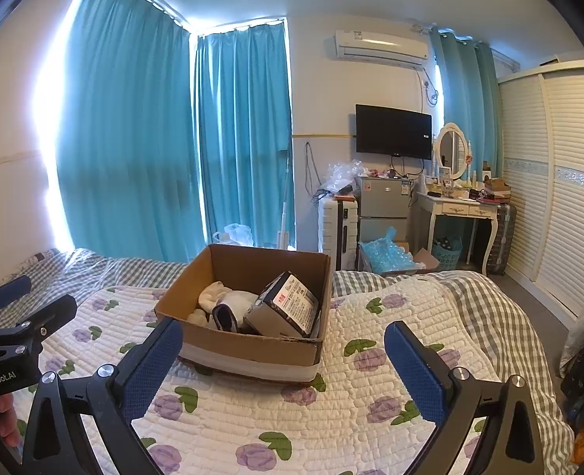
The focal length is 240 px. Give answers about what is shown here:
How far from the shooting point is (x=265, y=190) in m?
2.239

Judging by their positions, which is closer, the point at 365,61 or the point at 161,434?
the point at 161,434

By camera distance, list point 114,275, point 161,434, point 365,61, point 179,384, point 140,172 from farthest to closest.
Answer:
1. point 365,61
2. point 140,172
3. point 114,275
4. point 179,384
5. point 161,434

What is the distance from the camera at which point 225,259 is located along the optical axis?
1.393 feet

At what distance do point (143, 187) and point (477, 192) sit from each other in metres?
2.651

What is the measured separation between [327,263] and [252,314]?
15.8 cm

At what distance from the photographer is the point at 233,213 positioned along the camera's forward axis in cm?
230.4

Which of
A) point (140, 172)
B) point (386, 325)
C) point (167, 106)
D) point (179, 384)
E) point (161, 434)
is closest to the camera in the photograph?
point (161, 434)

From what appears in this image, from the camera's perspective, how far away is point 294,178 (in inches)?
83.86

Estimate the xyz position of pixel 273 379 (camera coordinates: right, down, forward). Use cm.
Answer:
(-2.3, 18.6, 27.8)

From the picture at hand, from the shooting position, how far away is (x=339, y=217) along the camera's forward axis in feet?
5.736

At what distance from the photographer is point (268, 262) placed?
0.414m

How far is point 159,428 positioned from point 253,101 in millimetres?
2326

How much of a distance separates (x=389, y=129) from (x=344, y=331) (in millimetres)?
1955

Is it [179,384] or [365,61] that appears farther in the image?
[365,61]

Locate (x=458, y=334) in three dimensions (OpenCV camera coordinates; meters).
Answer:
(0.258, 0.145, 0.284)

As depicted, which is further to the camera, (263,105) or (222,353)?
(263,105)

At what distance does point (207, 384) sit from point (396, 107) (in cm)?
228.4

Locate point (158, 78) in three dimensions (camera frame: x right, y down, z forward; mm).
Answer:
(-1011, -1254, 1358)

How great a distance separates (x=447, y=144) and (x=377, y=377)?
86.94 inches

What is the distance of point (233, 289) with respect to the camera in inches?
17.78

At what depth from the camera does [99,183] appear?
1.001 m

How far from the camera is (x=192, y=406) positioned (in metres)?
0.239
